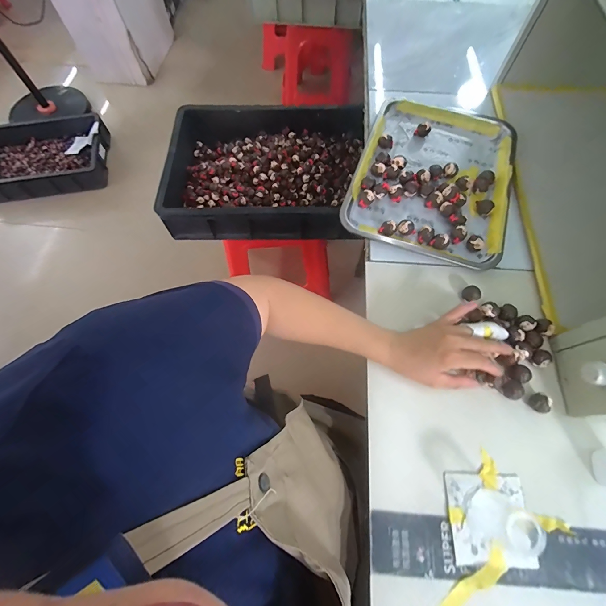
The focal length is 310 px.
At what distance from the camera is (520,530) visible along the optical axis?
32.5 cm

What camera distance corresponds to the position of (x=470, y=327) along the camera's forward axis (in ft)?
1.331

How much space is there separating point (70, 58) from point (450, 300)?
281.6cm

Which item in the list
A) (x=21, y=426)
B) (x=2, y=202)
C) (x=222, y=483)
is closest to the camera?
(x=21, y=426)

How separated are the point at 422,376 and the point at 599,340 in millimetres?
213

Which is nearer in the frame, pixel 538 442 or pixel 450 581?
pixel 450 581

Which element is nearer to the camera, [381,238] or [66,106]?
[381,238]

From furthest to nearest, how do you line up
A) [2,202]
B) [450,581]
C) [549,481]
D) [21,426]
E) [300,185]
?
[2,202] > [300,185] > [549,481] > [450,581] > [21,426]

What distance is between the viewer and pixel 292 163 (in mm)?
872

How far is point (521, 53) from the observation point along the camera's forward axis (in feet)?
1.986

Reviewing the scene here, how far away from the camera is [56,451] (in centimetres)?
14.4

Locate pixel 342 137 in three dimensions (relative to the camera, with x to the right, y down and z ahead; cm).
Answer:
(12.6, -52.3, 98.1)

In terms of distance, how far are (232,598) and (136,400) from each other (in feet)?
0.461

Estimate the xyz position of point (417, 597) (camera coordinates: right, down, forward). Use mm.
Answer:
(125, 321, 339)

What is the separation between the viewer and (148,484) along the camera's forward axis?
0.166 meters

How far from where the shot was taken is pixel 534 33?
575mm

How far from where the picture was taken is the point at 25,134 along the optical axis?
5.264ft

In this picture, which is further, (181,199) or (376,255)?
(181,199)

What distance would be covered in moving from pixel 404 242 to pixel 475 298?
139 millimetres

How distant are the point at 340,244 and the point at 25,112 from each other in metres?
2.036

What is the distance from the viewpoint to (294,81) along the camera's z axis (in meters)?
1.615

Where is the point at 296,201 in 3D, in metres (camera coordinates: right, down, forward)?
(-0.019, -0.285, 0.874)

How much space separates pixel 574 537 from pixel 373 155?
615 mm
